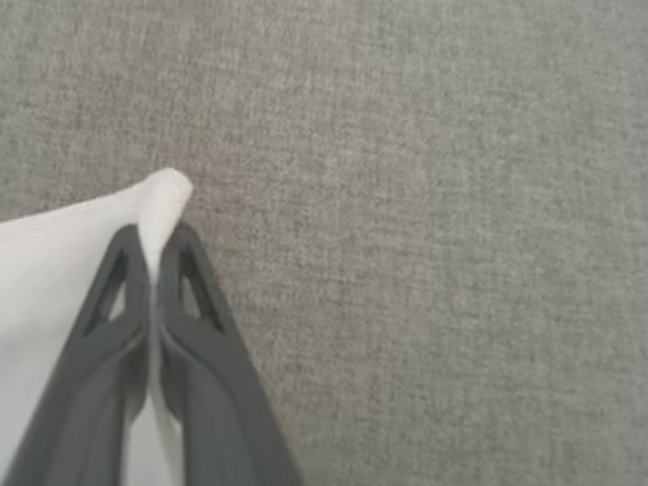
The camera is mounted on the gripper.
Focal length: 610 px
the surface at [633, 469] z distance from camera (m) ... 0.12
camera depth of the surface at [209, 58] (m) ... 0.11
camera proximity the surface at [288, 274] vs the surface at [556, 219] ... surface at [288, 274]
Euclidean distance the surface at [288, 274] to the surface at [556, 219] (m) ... 0.05
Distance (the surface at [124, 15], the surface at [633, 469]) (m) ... 0.13
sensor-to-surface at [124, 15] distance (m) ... 0.11
